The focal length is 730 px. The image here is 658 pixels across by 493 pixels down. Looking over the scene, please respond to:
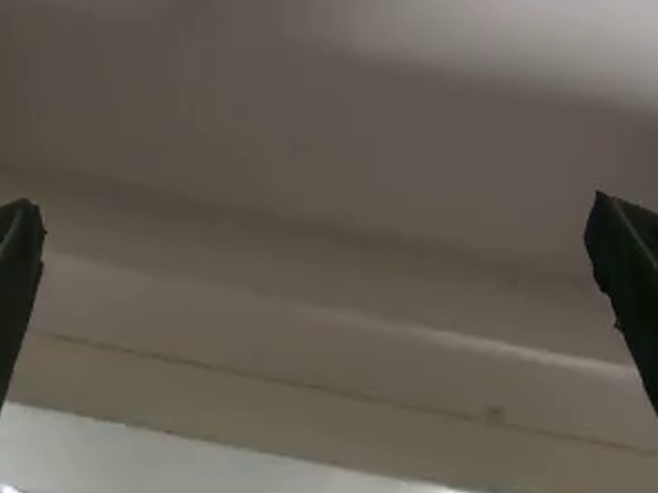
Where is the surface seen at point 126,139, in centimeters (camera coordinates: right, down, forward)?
(-8.9, -4.7, 31.2)

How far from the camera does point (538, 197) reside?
12.79 inches

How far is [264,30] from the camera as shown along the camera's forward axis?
0.303 meters

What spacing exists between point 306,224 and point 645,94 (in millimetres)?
152

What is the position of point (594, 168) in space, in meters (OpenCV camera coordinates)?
(0.113, -0.034, 0.322)

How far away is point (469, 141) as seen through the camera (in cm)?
31.9

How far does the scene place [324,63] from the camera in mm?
308

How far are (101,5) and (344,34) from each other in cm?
10.3

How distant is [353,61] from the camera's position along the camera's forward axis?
12.13 inches

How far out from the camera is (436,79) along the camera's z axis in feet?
1.022

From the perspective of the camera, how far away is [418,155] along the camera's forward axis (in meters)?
0.319

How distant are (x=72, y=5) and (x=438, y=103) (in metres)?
0.160

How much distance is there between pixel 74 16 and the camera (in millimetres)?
296

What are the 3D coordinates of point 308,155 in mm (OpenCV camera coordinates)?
(-9, -40, 317)

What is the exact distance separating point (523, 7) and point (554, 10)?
1.3 cm

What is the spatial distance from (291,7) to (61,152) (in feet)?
0.388

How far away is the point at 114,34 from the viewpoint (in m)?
0.300

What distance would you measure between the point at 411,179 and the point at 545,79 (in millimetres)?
69
